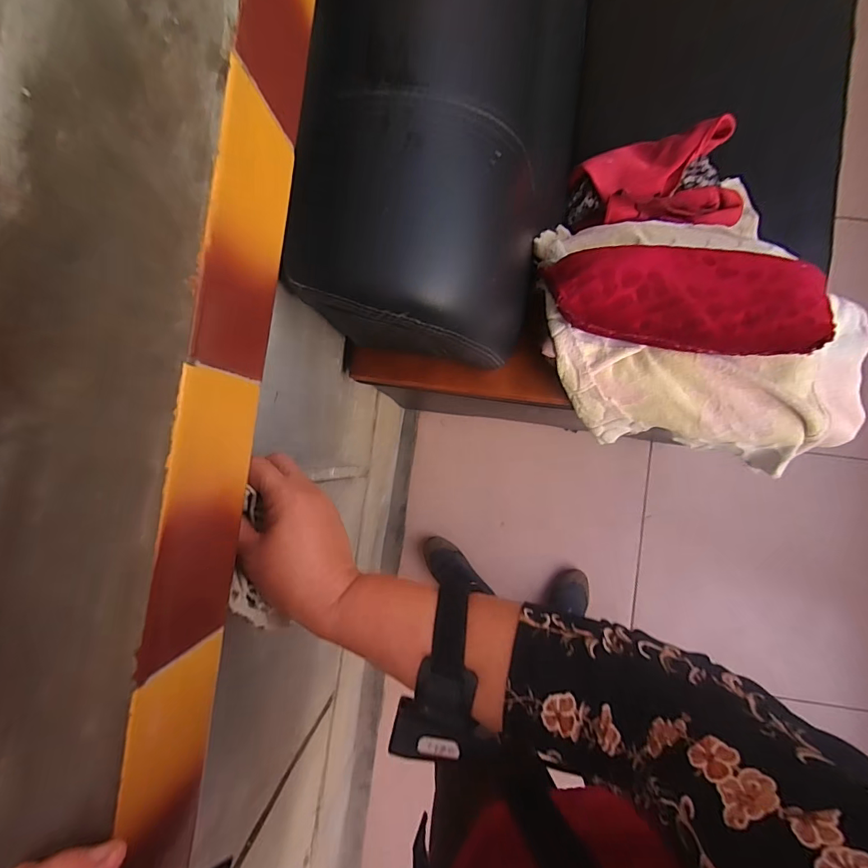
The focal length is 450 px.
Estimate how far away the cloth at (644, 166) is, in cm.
72.3
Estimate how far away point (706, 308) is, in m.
0.48
